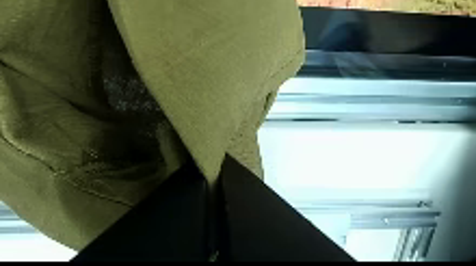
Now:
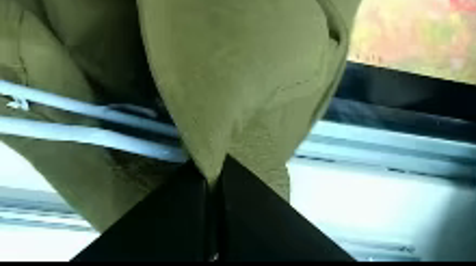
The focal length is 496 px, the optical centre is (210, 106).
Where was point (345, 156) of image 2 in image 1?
[347, 113]
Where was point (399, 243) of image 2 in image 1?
[415, 198]
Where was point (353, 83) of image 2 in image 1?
[347, 32]
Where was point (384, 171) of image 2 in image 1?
[393, 125]
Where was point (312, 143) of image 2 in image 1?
[307, 104]
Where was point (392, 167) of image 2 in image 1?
[402, 119]
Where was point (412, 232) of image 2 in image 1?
[429, 185]
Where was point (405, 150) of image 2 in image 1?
[413, 98]
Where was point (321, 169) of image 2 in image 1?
[323, 131]
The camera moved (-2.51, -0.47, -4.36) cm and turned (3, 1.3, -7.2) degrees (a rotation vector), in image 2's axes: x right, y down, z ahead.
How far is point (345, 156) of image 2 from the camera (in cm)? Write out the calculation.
Same point in image 1: (347, 113)
Lens distortion: small
Without the rotation = (347, 113) rotated by (-3, -1.3, 7.2) degrees = (332, 155)
Shift in x = 332 - 345 = -13 px
Pixels from centre = 332 - 210 = 122 px
Depth = (focal length * move right - pixels from centre * move ahead) / shift = (496 * (-2.51) - 122 * (-4.36)) / (-13) = (-1244.96 - (-531.92)) / (-13) = -713.04 / (-13) = 54.8 cm
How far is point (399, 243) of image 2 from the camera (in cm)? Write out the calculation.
Same point in image 1: (415, 198)
Lens distortion: small
Without the rotation = (415, 198) rotated by (-3, -1.3, 7.2) degrees = (390, 249)
Shift in x = 390 - 399 = -9 px, too small to triangulate
Estimated depth ~ 60.7 cm
